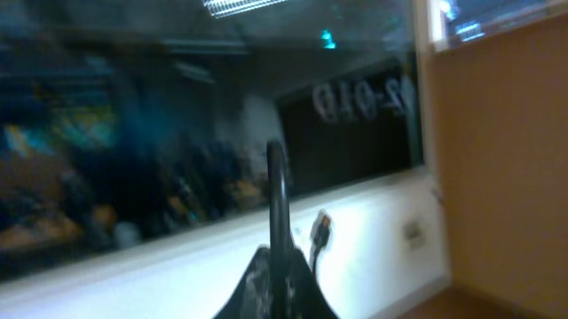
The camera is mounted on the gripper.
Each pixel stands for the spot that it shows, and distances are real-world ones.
Question: how far the spot at pixel column 544, row 106 from the spot at pixel column 182, row 228
Answer: Roughly 89.2 centimetres.

Question: Work out how far the spot at pixel column 390, row 182 is from the camera's viewpoint.
Answer: Close to 90.2 centimetres.

Question: How far back from the lens is the spot at pixel column 20, row 110?
Answer: That's 51.4 centimetres.

Question: Which is closer: the spot at pixel column 86, row 150, the spot at pixel column 223, row 113?
Answer: The spot at pixel column 86, row 150 is nearer.

